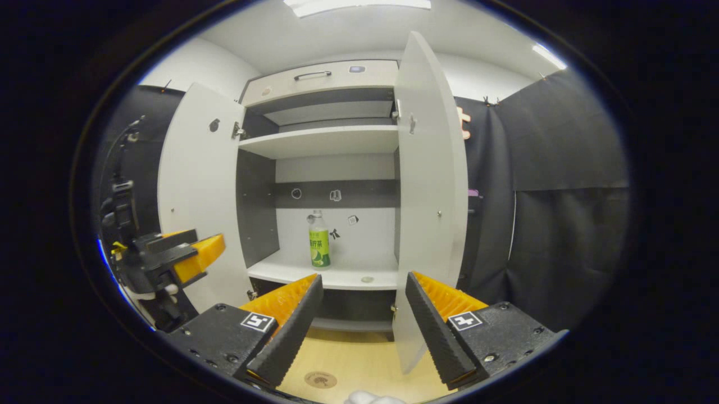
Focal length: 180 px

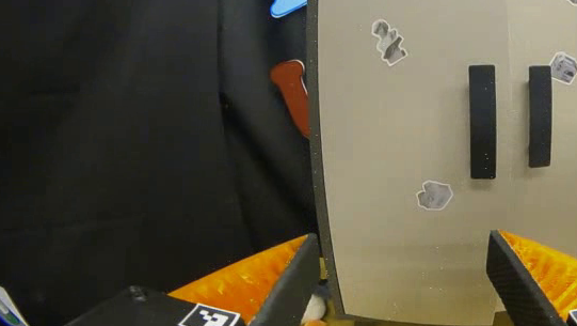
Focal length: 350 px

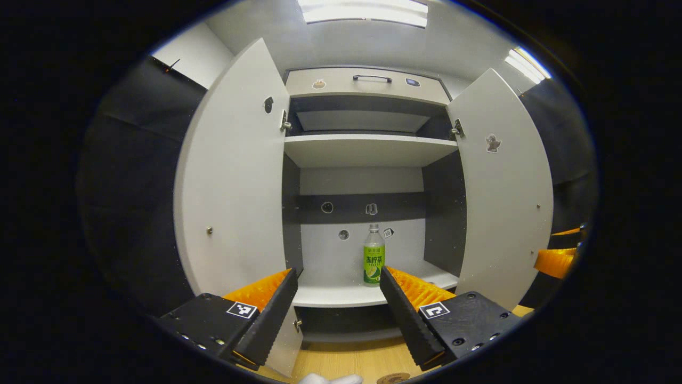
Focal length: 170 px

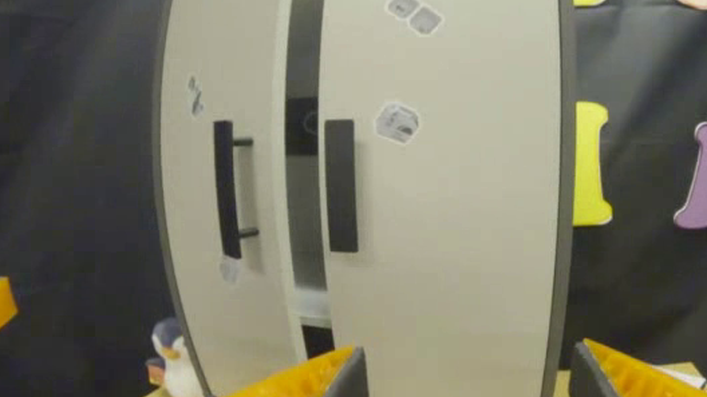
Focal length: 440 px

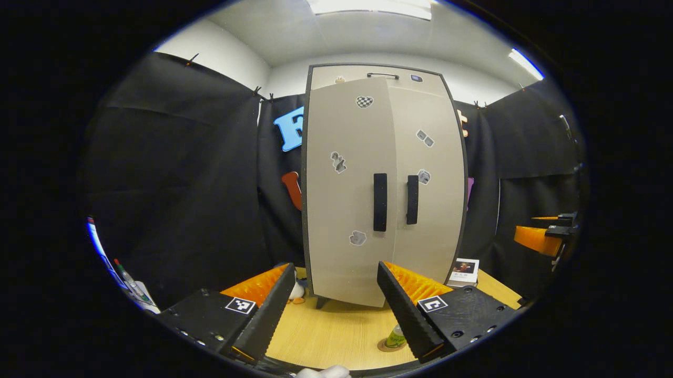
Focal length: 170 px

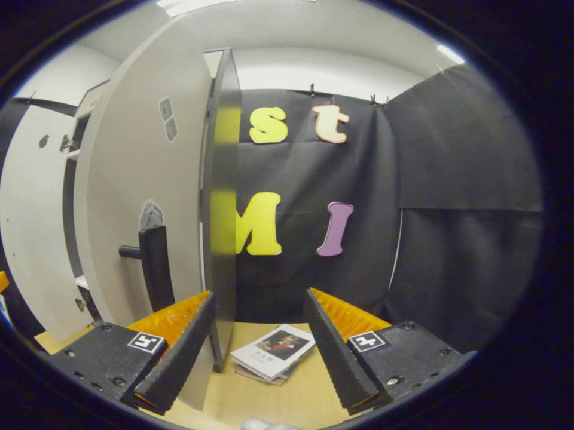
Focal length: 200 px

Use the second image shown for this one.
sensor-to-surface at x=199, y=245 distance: 112.4 centimeters
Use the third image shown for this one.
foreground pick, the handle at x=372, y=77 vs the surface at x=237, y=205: The surface at x=237, y=205
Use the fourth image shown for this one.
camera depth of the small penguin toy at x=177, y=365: 72.8 centimeters
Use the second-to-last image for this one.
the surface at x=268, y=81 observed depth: 144.7 centimeters
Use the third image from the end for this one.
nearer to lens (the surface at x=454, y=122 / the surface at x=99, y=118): The surface at x=454, y=122
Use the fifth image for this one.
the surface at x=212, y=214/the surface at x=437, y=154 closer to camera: The surface at x=437, y=154
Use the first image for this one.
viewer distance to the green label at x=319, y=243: 56.8 centimeters
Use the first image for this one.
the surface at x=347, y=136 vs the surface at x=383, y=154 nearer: The surface at x=347, y=136
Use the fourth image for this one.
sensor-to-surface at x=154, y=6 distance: 113.4 centimeters
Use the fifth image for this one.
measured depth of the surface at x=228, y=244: 81.9 centimeters
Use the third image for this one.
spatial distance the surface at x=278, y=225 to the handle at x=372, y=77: 51.7 centimeters
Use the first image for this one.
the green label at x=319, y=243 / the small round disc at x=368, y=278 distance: 20.4 centimeters
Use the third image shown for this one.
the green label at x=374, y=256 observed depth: 42.9 centimeters
